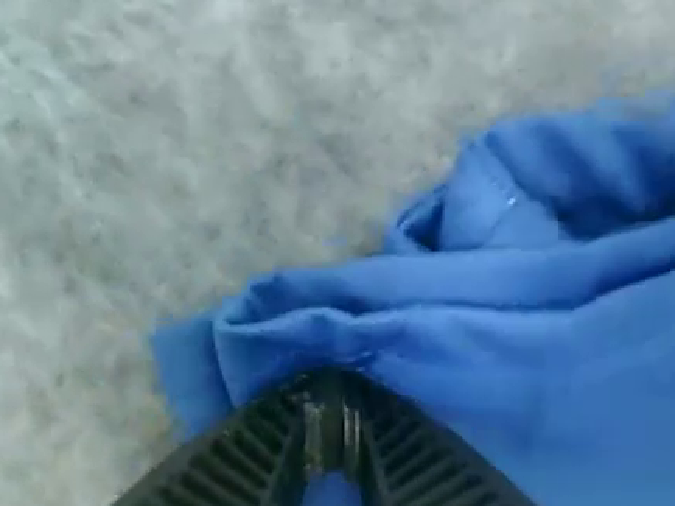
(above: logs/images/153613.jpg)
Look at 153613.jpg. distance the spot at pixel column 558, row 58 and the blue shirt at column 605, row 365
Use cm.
5.3
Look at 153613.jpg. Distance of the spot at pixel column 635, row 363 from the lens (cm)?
11.6
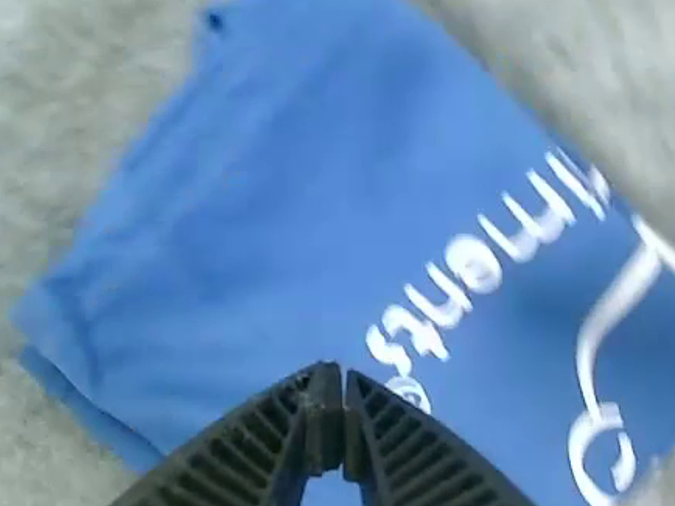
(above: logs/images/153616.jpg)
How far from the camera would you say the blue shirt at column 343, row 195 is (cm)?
20.2
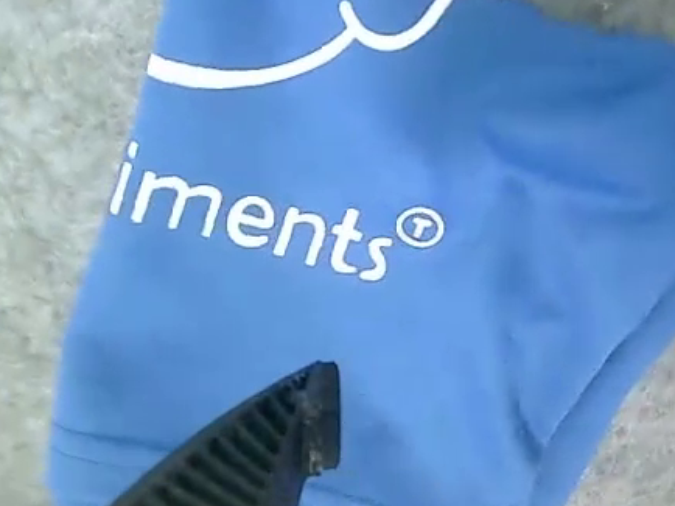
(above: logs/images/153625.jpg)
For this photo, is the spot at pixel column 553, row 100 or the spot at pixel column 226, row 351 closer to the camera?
spot at pixel column 553, row 100
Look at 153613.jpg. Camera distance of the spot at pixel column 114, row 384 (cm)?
13.1
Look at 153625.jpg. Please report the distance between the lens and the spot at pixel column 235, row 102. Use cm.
18.8
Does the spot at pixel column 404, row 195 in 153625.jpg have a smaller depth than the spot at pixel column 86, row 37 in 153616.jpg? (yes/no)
Yes.
